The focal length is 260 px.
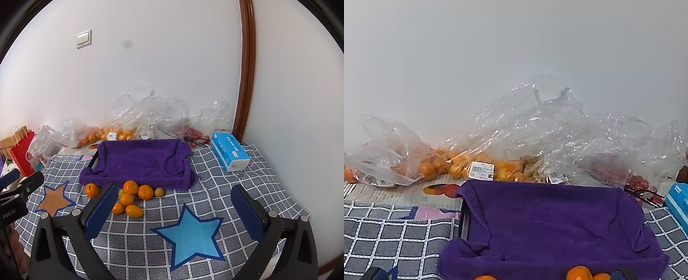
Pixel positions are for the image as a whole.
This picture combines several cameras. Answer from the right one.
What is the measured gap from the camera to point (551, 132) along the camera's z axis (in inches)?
22.40

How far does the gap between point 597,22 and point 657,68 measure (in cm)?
20.6

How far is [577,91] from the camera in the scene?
0.625 m

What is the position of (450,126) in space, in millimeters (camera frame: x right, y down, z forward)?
(-154, -34, 618)

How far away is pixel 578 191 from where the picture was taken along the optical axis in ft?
1.677

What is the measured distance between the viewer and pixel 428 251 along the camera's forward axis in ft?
1.153

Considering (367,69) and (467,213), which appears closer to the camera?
(467,213)

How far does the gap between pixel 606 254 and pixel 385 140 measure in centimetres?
41.9

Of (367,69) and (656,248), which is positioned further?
(367,69)

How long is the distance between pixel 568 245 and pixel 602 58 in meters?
0.441

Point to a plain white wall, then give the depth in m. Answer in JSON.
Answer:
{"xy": [505, 38], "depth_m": 0.562}

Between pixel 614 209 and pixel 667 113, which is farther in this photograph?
pixel 667 113

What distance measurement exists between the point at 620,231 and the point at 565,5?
1.626ft

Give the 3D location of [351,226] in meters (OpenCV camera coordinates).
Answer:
(-0.284, 0.136, 0.371)

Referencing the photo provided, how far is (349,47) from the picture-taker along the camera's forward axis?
509 mm

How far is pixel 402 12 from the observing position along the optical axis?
1.658 feet

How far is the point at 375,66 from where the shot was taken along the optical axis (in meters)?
0.540

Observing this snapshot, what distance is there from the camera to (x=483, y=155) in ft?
1.862
